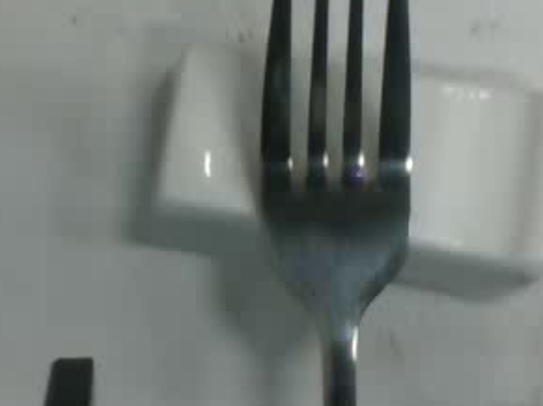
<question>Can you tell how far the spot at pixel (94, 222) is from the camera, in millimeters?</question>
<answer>237 mm</answer>
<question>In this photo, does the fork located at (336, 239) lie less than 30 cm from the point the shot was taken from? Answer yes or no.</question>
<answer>Yes</answer>
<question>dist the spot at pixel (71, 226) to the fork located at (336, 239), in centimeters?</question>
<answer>5.8 cm</answer>
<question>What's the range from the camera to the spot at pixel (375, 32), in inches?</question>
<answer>9.7 in</answer>
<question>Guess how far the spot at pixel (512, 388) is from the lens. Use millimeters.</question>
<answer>236 mm</answer>
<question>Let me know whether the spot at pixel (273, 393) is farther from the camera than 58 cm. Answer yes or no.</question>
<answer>No</answer>
